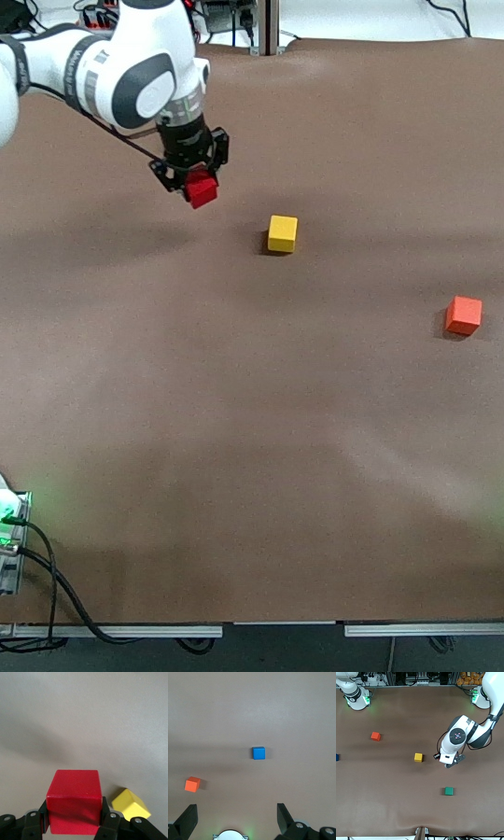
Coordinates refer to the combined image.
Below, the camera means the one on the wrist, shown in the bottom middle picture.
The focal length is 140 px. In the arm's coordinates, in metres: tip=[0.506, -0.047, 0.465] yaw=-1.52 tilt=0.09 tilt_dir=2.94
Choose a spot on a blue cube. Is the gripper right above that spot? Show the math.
Blue cube: at (258, 752)
Going straight down, the gripper lands at: (245, 748)
Offset right in the image ≈ 0.060 m
Offset up in the image ≈ -0.010 m
Image right, in the arm's axes = (cos(yaw), sin(yaw)) = (cos(-1.52), sin(-1.52)) = (0.051, -0.999)
Image up, in the arm's axes = (-sin(yaw), cos(yaw)) = (0.999, 0.051)
Move = offset right · image right + offset up · image up = 0.060 · (0.051, -0.999) + (-0.010) · (0.999, 0.051) = (-0.007, -0.060) m
Goal = tip + move = (0.506, -0.047) + (-0.007, -0.060) = (0.499, -0.107) m
Length of the move = √((-0.007)² + (-0.060)²) = 0.060 m
Lined up (within 0.02 m)? 0.060 ≥ 0.02, so no
